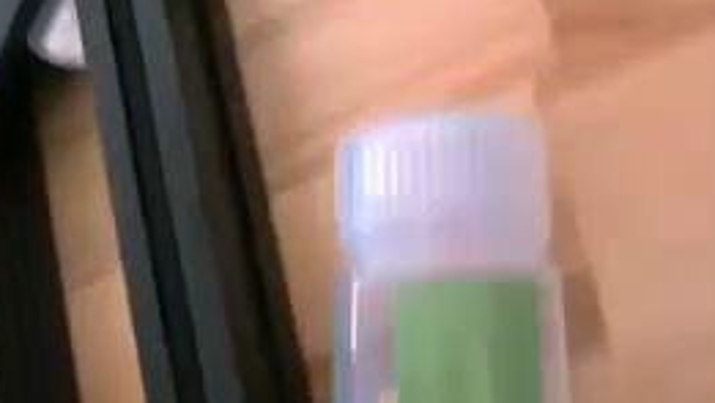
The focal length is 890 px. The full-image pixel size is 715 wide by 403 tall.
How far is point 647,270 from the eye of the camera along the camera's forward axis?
0.13 m

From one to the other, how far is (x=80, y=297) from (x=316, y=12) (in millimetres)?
75

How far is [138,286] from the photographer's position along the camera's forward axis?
15.6 cm

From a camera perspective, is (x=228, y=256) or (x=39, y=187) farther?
(x=39, y=187)

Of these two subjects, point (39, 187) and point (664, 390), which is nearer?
point (664, 390)

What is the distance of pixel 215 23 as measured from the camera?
0.591 ft

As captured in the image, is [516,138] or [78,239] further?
[78,239]

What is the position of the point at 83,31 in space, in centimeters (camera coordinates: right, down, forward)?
(-5.0, -3.1, 17.4)

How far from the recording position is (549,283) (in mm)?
131

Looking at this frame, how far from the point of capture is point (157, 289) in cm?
15.6

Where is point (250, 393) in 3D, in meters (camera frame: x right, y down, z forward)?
(-0.017, 0.032, 0.147)

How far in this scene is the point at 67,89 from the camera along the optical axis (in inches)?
7.87

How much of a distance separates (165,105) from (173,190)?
1.5 centimetres

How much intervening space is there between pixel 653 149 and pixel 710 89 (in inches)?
0.48

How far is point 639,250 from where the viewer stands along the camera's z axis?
0.432 ft

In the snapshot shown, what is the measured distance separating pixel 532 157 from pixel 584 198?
0.01 m

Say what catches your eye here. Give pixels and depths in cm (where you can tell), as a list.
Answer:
- black frame rail (160, 294): 15.6 cm
- small clear bottle (445, 349)

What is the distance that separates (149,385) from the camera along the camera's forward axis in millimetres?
154
